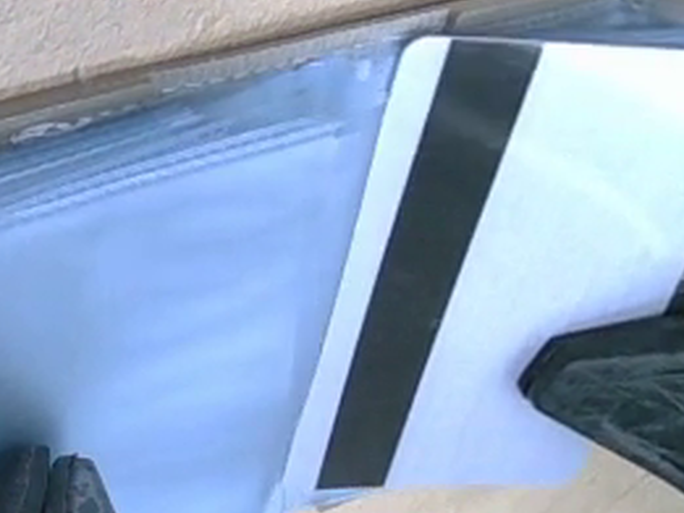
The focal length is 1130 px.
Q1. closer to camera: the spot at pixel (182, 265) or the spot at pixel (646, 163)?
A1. The spot at pixel (182, 265) is in front.

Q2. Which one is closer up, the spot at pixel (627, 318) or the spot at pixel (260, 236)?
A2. Pretty sure it's the spot at pixel (260, 236).

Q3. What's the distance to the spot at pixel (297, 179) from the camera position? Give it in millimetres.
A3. 146 millimetres, roughly.

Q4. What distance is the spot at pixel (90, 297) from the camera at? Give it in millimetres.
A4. 133 millimetres.

